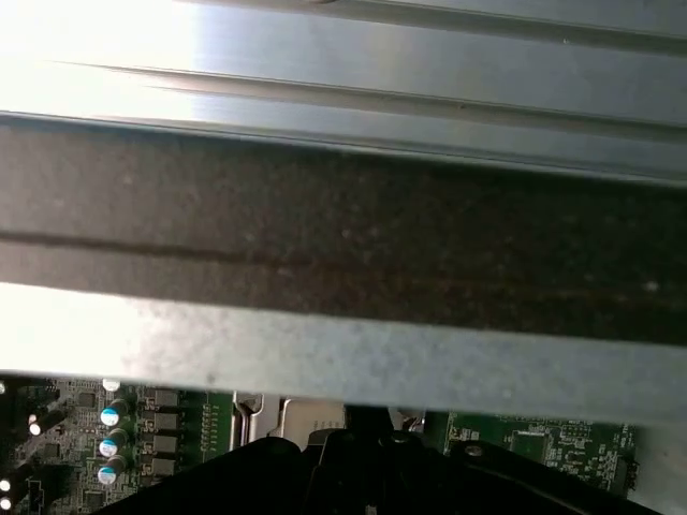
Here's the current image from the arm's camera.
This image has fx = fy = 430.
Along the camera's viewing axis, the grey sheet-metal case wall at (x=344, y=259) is 3cm out.
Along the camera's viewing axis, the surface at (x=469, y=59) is 21cm out.
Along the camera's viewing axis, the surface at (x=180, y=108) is 21cm out.
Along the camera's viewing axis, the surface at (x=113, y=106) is 21cm out.
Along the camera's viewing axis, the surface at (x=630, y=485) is 20cm out.
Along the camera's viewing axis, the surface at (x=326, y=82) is 21cm out.
